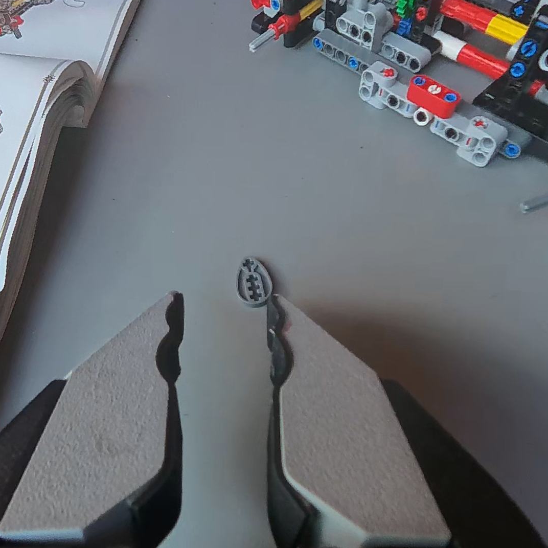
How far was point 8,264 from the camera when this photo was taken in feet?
0.575

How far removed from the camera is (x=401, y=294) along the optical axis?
0.176 metres

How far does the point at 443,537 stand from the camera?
0.061 metres

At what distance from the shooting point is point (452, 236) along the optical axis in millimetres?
189

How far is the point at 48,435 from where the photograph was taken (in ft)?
0.233

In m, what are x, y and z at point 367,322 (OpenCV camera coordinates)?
(0.037, 0.022, 0.170)

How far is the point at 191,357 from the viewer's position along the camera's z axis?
0.165 metres

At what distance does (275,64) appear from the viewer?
25.0 cm

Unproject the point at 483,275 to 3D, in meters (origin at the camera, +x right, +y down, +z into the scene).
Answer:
(0.083, 0.004, 0.179)

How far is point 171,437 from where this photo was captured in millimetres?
74

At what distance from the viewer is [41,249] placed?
0.641 feet
